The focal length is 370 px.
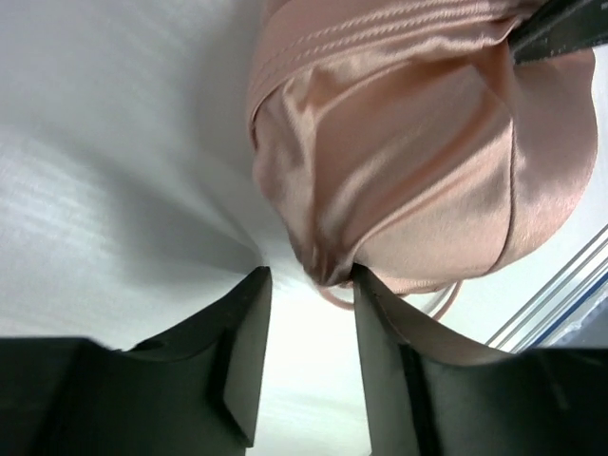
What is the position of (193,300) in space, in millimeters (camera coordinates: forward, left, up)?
(145, 45, -28)

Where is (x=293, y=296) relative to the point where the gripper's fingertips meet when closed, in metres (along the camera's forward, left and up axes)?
(0.019, 0.008, -0.012)

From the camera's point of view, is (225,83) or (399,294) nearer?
(225,83)

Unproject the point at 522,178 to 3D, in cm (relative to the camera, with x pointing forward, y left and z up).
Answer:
(11.0, -6.4, 1.5)

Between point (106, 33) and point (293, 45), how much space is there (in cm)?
4.6

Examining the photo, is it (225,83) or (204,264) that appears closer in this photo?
(225,83)

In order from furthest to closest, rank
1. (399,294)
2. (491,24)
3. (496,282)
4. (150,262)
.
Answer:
(496,282), (399,294), (150,262), (491,24)

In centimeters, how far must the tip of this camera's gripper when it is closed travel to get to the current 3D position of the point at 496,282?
16.0

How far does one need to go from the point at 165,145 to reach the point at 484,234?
10.2 centimetres

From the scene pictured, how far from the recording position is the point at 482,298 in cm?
25.1

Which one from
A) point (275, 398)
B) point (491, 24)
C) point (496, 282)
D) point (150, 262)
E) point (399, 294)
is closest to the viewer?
point (491, 24)

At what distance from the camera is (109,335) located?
137mm

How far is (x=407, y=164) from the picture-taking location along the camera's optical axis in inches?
4.23

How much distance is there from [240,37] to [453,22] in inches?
2.28

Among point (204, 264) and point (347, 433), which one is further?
point (347, 433)

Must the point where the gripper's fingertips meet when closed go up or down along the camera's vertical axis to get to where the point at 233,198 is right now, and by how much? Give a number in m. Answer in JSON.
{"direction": "up", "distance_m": 0.030}

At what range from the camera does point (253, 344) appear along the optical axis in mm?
104

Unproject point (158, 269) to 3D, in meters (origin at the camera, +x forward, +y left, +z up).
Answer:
(0.131, 0.053, -0.014)

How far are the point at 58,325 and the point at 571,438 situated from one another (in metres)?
0.144

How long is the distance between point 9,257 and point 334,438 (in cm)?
23.8

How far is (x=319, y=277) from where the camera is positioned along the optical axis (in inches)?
5.07

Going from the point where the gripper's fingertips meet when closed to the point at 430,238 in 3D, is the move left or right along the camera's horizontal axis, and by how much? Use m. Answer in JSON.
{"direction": "right", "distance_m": 0.038}

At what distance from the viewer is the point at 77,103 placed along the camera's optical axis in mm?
95

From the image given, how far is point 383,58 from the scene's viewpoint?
0.098m

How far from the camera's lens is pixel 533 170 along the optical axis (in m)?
0.112

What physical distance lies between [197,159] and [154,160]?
0.041 ft

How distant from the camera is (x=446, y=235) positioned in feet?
0.385
